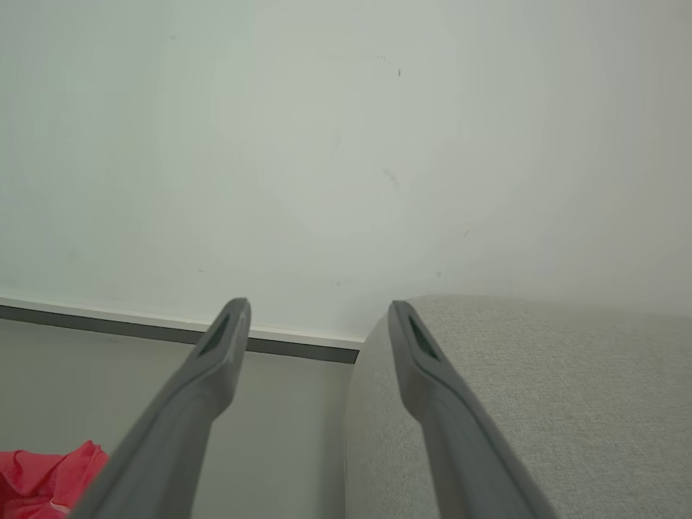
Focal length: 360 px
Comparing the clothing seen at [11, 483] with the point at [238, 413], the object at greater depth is the point at [238, 413].
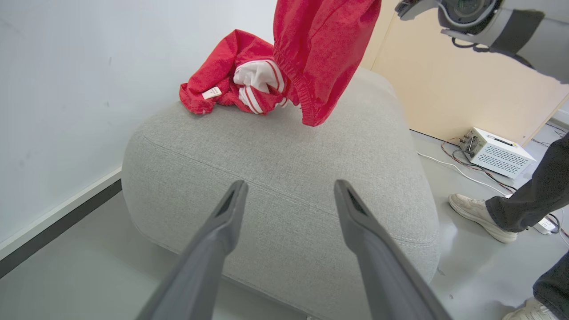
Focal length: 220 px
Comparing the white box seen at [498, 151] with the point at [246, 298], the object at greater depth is the white box seen at [498, 151].
